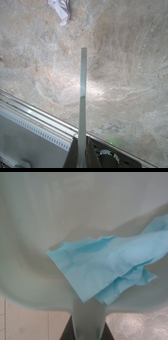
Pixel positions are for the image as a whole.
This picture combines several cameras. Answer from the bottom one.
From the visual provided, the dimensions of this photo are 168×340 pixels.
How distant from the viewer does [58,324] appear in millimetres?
387

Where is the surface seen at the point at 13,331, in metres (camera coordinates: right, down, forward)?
(-0.199, 0.199, 0.258)

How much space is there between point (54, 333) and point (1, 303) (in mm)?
240

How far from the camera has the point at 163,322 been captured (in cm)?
28.8

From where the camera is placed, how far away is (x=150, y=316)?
0.307 m

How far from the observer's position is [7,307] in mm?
250

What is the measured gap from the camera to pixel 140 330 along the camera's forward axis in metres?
0.319

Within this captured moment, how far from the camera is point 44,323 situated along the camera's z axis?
0.333 meters

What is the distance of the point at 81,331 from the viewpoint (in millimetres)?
68

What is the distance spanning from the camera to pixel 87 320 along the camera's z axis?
0.074 metres

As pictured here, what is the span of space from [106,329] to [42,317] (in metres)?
0.349

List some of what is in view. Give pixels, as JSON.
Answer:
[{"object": "pale blue translucent plastic dustpan", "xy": [27, 237]}, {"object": "light blue crumpled paper scrap", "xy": [107, 262]}]

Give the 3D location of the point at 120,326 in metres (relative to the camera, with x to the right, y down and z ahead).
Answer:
(0.145, 0.257, 0.354)
